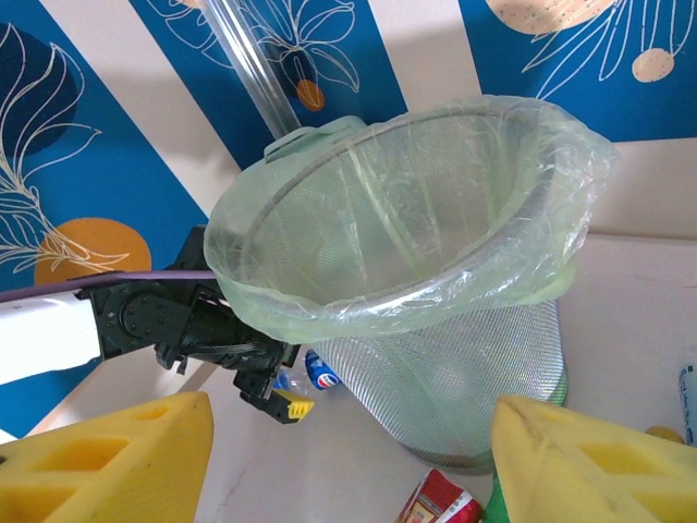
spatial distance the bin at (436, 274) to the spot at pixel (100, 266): 57 centimetres
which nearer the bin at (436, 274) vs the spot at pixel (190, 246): The bin at (436, 274)
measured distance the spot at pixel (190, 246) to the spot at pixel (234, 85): 46 centimetres
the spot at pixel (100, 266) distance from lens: 63 centimetres
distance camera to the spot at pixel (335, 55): 66 centimetres
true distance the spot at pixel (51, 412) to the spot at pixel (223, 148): 49 centimetres
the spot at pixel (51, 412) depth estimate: 61 centimetres
